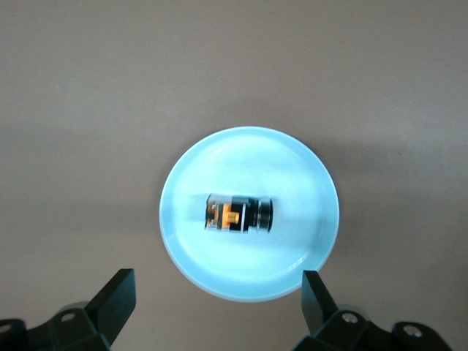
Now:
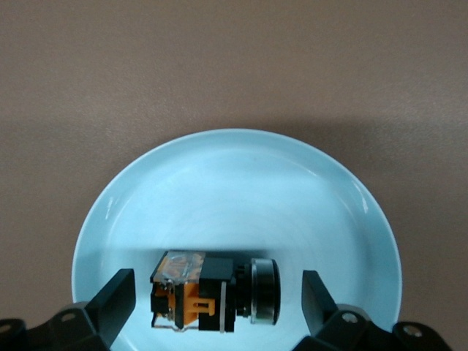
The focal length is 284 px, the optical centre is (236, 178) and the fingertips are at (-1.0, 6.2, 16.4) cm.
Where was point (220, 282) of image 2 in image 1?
[242, 205]
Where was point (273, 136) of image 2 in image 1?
[274, 132]
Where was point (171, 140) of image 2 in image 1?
[217, 132]
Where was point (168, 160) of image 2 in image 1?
[216, 142]
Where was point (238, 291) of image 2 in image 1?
[251, 212]
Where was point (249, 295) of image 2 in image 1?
[257, 215]
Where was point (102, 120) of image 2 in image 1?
[179, 118]
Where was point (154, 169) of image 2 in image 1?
[208, 146]
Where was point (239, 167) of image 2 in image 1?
[255, 149]
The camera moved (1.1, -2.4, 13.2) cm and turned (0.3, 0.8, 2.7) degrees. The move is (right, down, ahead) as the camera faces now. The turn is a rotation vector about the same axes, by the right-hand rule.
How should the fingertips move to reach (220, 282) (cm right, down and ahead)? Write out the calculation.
In image 1: (242, 205)
Lens distortion: small
Without the rotation = (242, 205) rotated by (-0.3, -0.8, -2.7) degrees = (239, 206)
Shift in y = 206 - 282 = -76 px
Pixels from centre = 206 - 178 = 28 px
Depth = (focal length · move down - pixels from centre · move ahead) / shift = (284 · (-2.4) - 28 · 13.2) / (-76) = (-681.6 - 369.6) / (-76) = -1051.2 / (-76) = 13.8 cm
Right of the camera = (x - centre x) · depth / focal length = (220 - 236) · 13.8 / 284 = -0.8 cm
Down from the camera = (y - centre y) · depth / focal length = (282 - 178) · 13.8 / 284 = 5.1 cm
Offset = (right, down, depth) - fingertips = (-0.8, 5.1, 13.8) - (-1.0, 6.2, 16.4) = (0.2, -1.1, -2.6) cm
Is that point where the fingertips would close? maybe
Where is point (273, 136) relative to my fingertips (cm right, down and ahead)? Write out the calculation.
In image 1: (274, 132)
Lens distortion: small
Without the rotation = (274, 132) rotated by (-0.3, -0.8, -2.7) degrees = (268, 132)
Shift in x = 268 - 273 = -5 px, too small to triangulate
Estimated depth ≈ 14.8 cm
Right of the camera = (x - centre x) · depth / focal length = (273 - 236) · 14.8 / 284 = 1.9 cm
Down from the camera = (y - centre y) · depth / focal length = (136 - 178) · 14.8 / 284 = -2.2 cm
Offset = (right, down, depth) - fingertips = (1.9, -2.2, 14.8) - (-1.0, 6.2, 16.4) = (2.9, -8.4, -1.6) cm
Is that point where the fingertips would close? no
